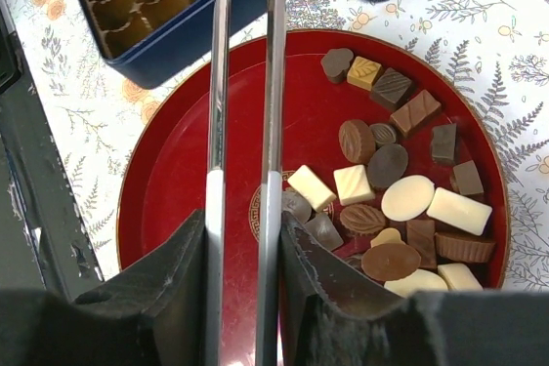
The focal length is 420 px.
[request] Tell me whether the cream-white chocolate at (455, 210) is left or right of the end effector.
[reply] Right
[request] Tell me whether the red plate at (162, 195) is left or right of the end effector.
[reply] Left
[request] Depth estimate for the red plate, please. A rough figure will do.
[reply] 0.39 meters
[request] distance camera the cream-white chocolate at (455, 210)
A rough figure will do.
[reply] 0.28 meters
